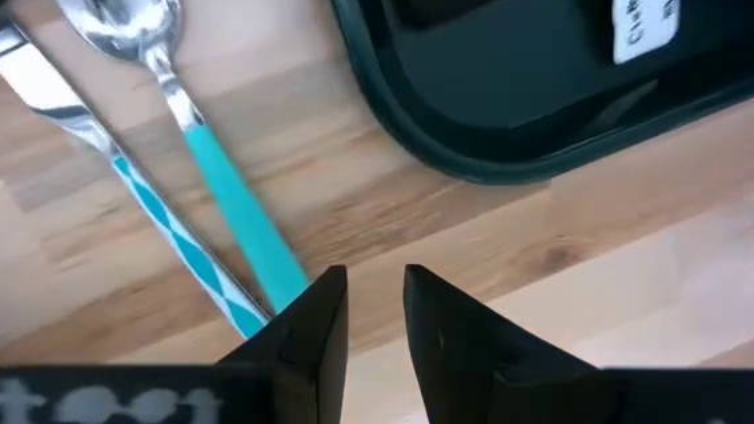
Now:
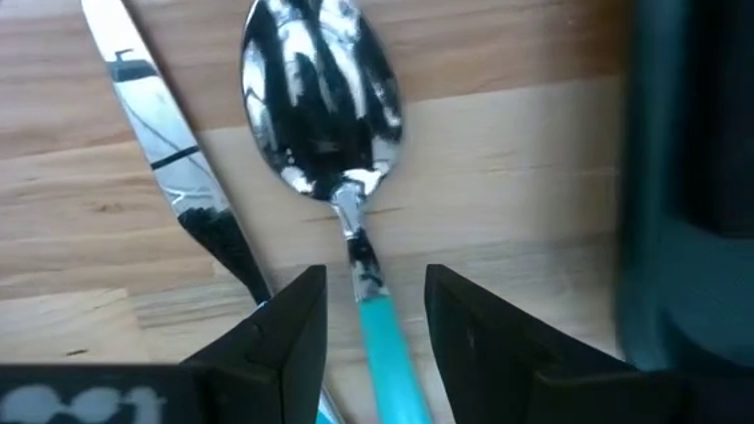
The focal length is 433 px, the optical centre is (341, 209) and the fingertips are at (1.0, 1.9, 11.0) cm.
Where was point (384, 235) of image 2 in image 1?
[191, 85]
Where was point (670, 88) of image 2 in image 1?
out of view
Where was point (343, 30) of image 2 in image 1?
out of view
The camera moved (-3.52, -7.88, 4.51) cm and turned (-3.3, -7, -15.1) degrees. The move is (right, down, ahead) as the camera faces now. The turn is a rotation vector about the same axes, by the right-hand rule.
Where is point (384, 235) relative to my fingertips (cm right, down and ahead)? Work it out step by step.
In image 1: (191, 85)
Lens distortion: small
With the camera's turn undone = (191, 85) rotated by (3.3, 7, 15.1) degrees = (285, 34)
Shift in y = 34 − 235 = -201 px
Pixels from centre = 34 − 209 = -175 px
Depth = (focal length × move down − pixels from centre × move ahead) ÷ shift = (433 × (-7.88) − (-175) × 4.51) ÷ (-201) = (-3412.04 − (-789.25)) ÷ (-201) = -2622.79 ÷ (-201) = 13.0 cm
Right of the camera = (x − centre x) × depth ÷ focal length = (384 − 341) × 13.0 ÷ 433 = 1.3 cm
Down from the camera = (y − centre y) × depth ÷ focal length = (235 − 209) × 13.0 ÷ 433 = 0.8 cm
Offset = (right, down, depth) − fingertips = (1.3, 0.8, 13.0) − (1.0, 1.9, 11.0) = (0.3, -1.1, 2.0) cm
If I closed now, would that point be between the fingertips? no
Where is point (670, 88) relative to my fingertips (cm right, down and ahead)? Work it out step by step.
In image 1: out of view, so can't triangulate
Depth ≈ 10.9 cm
Right of the camera = (x − centre x) × depth ÷ focal length = (670 − 341) × 10.9 ÷ 433 = 8.3 cm
Down from the camera = (y − centre y) × depth ÷ focal length = (88 − 209) × 10.9 ÷ 433 = -3.0 cm
Offset = (right, down, depth) − fingertips = (8.3, -3.0, 10.9) − (1.0, 1.9, 11.0) = (7.3, -4.9, -0.1) cm
If I closed now, would that point be between the fingertips? no
